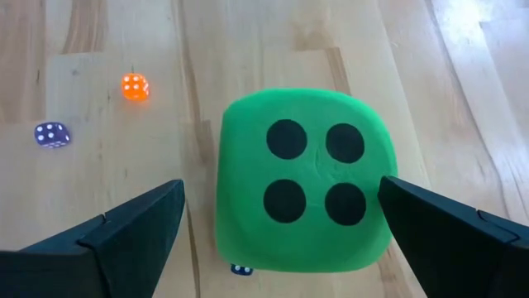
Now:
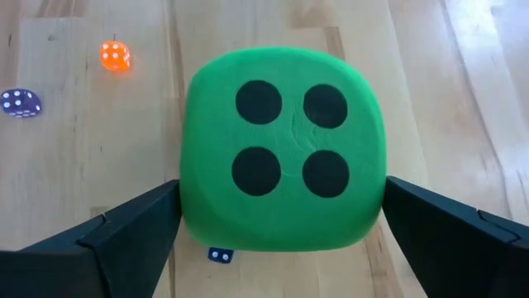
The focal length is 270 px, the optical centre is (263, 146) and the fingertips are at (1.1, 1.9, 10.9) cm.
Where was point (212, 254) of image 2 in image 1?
[234, 267]
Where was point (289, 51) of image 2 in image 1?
[312, 93]
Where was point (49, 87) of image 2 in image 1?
[75, 118]
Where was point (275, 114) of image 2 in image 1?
[301, 150]
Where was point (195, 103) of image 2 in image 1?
[229, 139]
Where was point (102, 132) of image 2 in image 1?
[125, 158]
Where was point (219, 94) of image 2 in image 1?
[251, 131]
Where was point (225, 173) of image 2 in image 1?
[257, 202]
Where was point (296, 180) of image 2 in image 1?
[320, 209]
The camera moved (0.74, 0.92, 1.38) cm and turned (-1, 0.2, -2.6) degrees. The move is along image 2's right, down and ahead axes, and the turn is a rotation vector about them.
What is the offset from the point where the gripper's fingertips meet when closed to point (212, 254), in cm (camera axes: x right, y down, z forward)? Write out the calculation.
Match in image 1: (234, 267)
Lens distortion: small
Corrected for the turn = (234, 267) rotated by (1, -0.2, 2.6) degrees = (228, 260)
Disparity in x = 228 − 212 = 16 px
Pixels from centre = 228 − 263 = -35 px
Depth = (focal length × move right − pixels from centre × move ahead) / disparity = (270 × 0.74 − (-35) × 1.38) / 16 = (199.8 − (-48.3)) / 16 = 248.1 / 16 = 15.5 cm
Right of the camera = (x − centre x) × depth / focal length = (212 − 263) × 15.5 / 270 = -2.9 cm
Down from the camera = (y − centre y) × depth / focal length = (254 − 146) × 15.5 / 270 = 6.2 cm
From the fingertips = (right, down, depth) − fingertips = (-2.9, 6.2, 15.5) − (1.1, 1.9, 10.9) = (-4.0, 4.3, 4.6) cm
Is that point where the fingertips would close? no
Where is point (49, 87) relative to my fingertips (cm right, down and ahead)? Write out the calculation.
Match in image 1: (75, 118)
Lens distortion: small
Corrected for the turn = (75, 118) rotated by (1, -0.2, 2.6) degrees = (75, 105)
Disparity in x = 75 − 49 = 26 px
Pixels from centre = 75 − 263 = -188 px
Depth = (focal length × move right − pixels from centre × move ahead) / disparity = (270 × 0.74 − (-188) × 1.38) / 26 = (199.8 − (-259.44)) / 26 = 459.24 / 26 = 17.7 cm
Right of the camera ≈ -14.3 cm
Down from the camera ≈ -4.0 cm
From the fingertips = (right, down, depth) − fingertips = (-14.3, -4.0, 17.7) − (1.1, 1.9, 10.9) = (-15.4, -5.9, 6.8) cm
Is that point where the fingertips would close? no
